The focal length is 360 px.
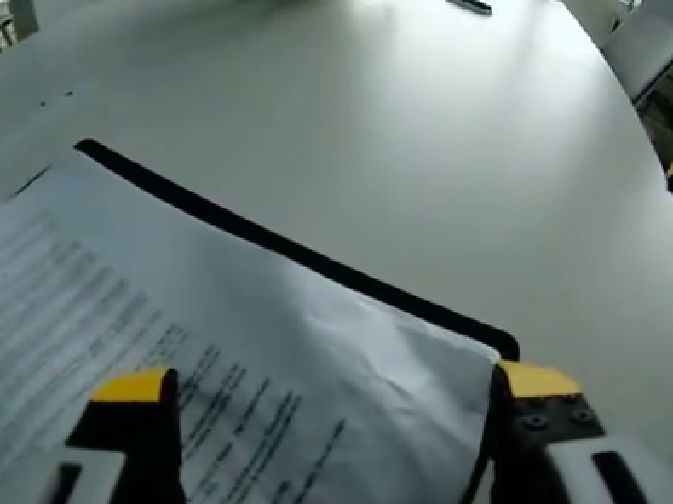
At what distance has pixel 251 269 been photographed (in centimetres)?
15.2

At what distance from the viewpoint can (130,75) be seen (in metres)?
0.298

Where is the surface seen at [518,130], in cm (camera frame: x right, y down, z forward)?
(15.4, -9.8, 26.1)

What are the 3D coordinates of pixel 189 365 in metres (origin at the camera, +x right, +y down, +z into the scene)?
(-0.055, 0.045, 0.125)

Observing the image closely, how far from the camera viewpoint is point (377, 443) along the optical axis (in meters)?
0.108

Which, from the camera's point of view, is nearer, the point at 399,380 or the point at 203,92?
the point at 399,380

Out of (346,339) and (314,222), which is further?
(314,222)

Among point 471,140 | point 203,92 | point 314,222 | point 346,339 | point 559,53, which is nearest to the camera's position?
point 346,339

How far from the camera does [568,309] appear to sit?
15.7cm

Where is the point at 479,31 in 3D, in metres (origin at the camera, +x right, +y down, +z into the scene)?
(0.227, -0.336, 0.450)

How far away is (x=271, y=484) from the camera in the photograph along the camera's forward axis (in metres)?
0.100

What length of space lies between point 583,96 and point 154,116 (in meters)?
0.470

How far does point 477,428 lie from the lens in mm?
108

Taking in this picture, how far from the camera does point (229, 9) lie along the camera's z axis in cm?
46.1

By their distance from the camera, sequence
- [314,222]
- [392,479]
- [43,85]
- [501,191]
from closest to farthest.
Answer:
[392,479], [314,222], [501,191], [43,85]

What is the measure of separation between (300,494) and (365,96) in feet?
0.906

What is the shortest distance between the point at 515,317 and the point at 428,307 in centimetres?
4.4

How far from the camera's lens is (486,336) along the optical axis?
14.8 cm

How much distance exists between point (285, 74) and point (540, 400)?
316mm

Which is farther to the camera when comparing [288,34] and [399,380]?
[288,34]

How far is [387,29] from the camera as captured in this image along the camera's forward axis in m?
0.405

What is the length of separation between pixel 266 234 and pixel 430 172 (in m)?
0.110

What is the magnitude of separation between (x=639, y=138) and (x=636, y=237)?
201mm
